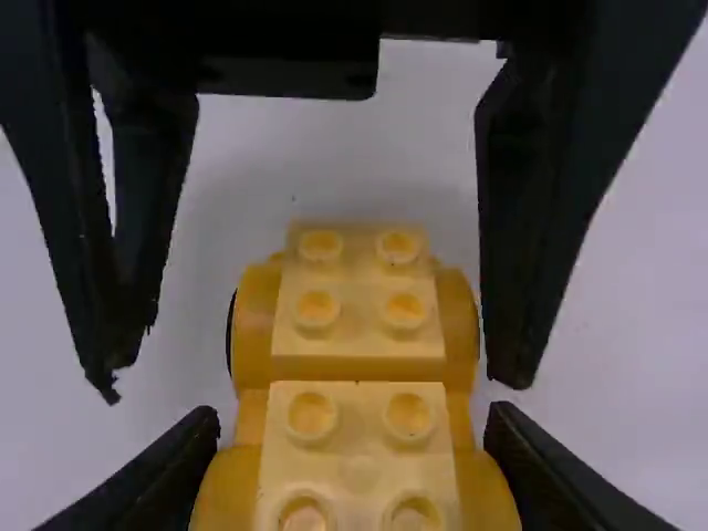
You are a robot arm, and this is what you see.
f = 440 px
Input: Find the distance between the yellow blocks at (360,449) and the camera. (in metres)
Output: about 0.070 metres
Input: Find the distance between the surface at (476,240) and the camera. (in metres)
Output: about 0.157 metres
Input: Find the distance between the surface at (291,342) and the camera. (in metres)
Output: about 0.080 metres
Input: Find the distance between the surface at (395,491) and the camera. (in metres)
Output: about 0.066 metres
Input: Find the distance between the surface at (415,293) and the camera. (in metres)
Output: about 0.087 metres
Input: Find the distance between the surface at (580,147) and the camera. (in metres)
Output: about 0.069 metres
